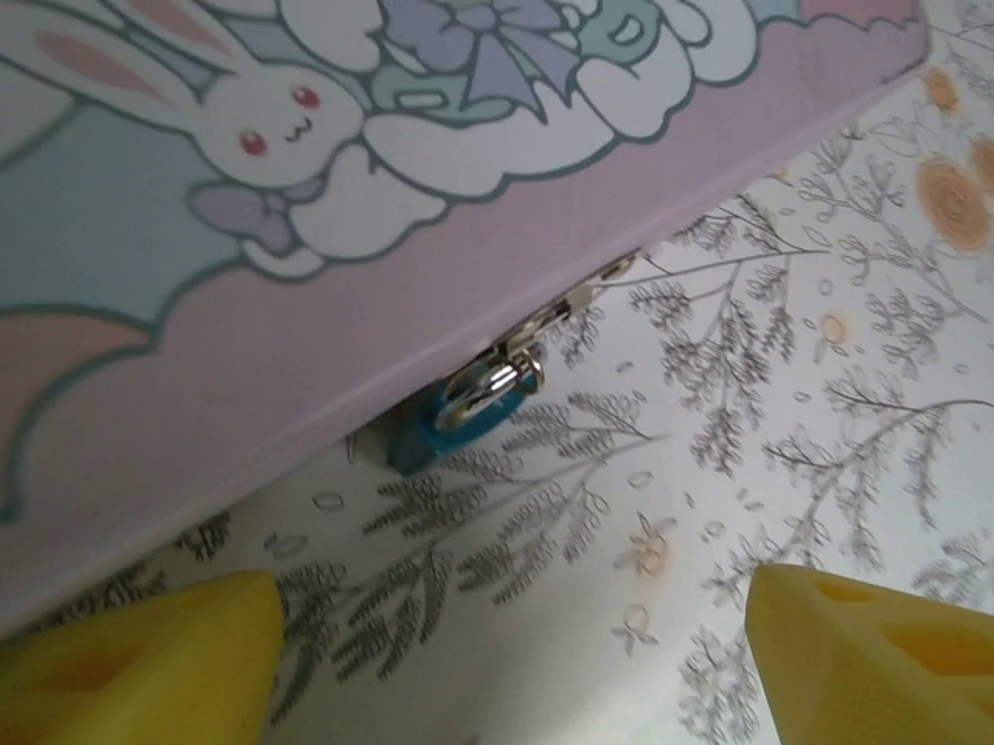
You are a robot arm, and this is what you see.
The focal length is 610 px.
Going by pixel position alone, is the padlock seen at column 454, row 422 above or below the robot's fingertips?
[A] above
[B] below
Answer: [A] above
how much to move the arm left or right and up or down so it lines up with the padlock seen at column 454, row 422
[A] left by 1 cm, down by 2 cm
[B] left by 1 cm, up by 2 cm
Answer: [B] left by 1 cm, up by 2 cm
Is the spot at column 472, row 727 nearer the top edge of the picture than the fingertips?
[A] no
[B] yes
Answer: [A] no
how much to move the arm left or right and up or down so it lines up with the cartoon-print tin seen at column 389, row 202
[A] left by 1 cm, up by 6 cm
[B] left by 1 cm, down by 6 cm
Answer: [A] left by 1 cm, up by 6 cm
